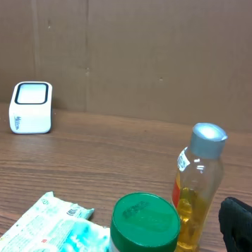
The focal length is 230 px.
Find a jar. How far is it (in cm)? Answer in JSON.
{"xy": [145, 223], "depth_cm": 20.7}
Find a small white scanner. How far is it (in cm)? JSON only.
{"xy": [32, 107], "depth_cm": 50.3}
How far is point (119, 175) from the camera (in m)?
0.40
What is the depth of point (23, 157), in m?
0.44
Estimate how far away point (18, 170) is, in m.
0.40
